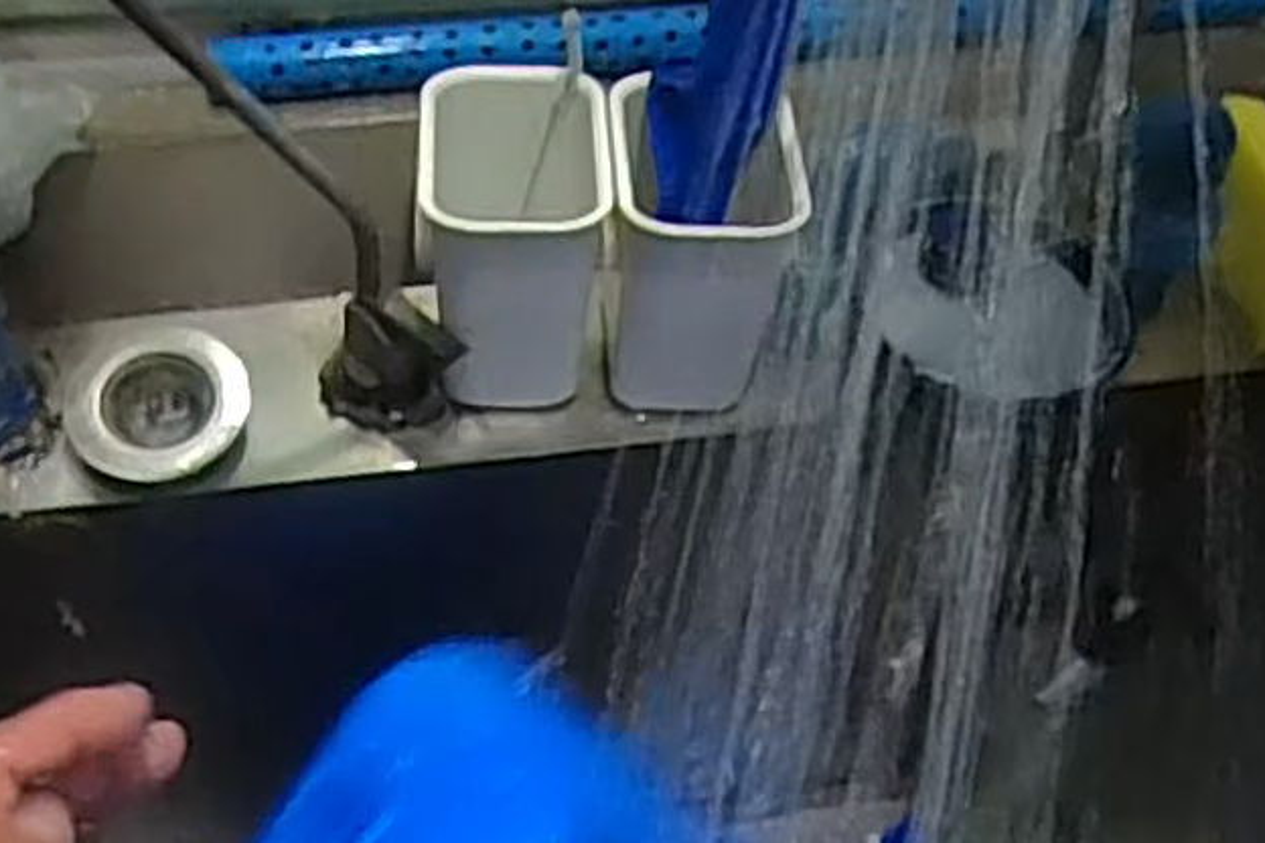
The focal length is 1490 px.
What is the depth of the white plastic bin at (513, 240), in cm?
60.5
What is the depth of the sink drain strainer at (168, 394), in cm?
61.6
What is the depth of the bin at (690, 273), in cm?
61.2
